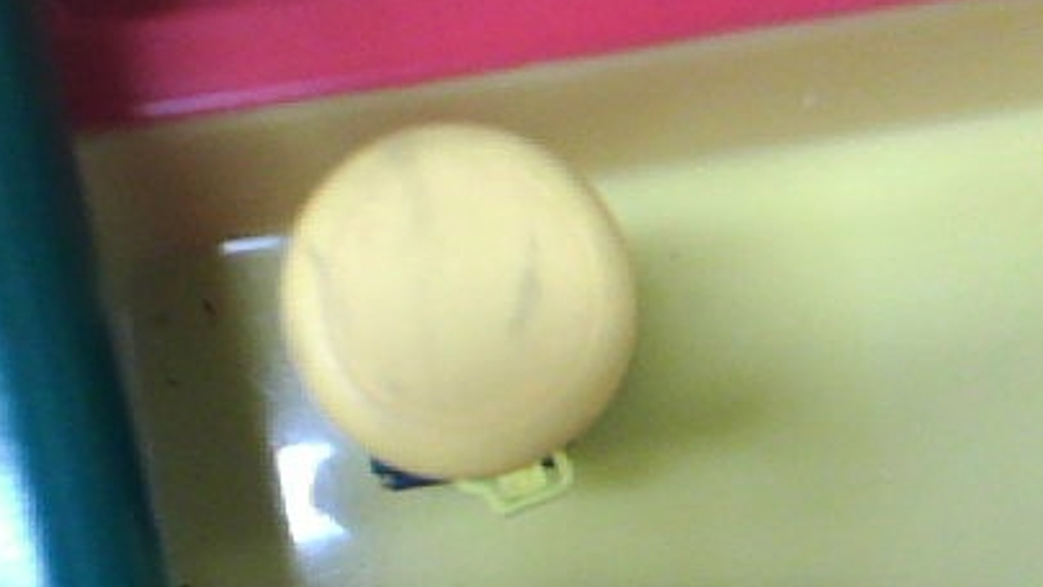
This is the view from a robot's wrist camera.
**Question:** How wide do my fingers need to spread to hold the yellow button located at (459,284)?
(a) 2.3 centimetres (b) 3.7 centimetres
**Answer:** (b)

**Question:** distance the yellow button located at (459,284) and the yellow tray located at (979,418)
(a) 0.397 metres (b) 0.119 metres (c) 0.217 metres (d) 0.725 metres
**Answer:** (b)

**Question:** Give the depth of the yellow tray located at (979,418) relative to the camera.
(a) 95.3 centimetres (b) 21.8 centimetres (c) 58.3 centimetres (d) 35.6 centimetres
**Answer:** (b)

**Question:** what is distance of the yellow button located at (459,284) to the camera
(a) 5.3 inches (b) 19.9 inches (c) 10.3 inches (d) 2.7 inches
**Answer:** (a)

